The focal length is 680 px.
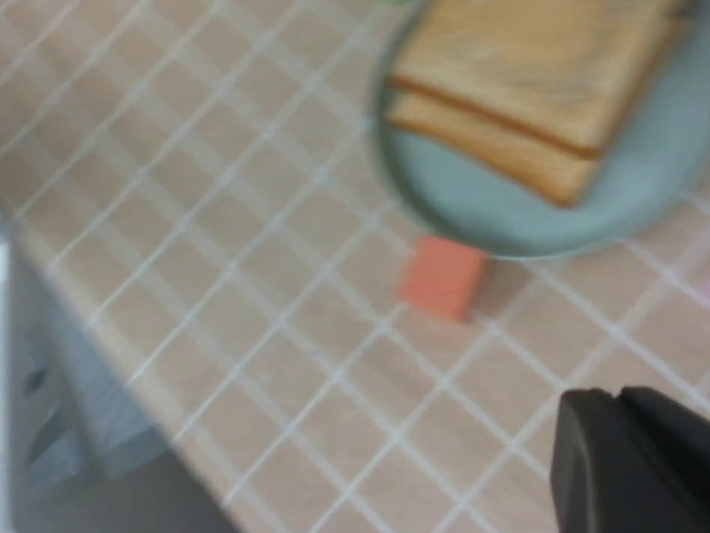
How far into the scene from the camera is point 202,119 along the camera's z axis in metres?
0.453

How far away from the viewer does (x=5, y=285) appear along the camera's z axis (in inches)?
18.24

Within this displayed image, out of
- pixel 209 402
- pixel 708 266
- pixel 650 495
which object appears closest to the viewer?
pixel 650 495

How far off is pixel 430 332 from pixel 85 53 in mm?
322

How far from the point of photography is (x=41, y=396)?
20.42 inches

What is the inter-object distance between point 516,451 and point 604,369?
6.3cm

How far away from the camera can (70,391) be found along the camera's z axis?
21.96 inches

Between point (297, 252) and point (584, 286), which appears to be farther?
point (297, 252)

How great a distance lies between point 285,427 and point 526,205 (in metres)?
0.187

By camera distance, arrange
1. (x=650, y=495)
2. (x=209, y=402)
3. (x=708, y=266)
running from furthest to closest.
(x=209, y=402), (x=708, y=266), (x=650, y=495)

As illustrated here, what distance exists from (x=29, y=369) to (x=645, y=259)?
423mm

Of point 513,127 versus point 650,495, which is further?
point 513,127

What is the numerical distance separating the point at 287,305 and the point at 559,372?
15.8 cm

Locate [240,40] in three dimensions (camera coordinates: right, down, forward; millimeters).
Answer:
(-78, -153, 461)

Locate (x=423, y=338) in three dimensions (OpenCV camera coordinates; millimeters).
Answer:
(39, 41, 383)

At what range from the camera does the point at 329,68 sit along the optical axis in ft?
1.440

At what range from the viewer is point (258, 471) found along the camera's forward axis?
0.386 m

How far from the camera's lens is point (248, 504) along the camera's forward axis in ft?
1.257

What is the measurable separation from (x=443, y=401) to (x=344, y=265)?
0.098 metres

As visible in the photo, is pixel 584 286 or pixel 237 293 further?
pixel 237 293

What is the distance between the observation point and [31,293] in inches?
19.20

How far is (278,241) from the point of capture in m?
0.418

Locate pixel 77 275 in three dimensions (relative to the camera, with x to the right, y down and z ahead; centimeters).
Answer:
(-18.4, 0.6, 44.6)
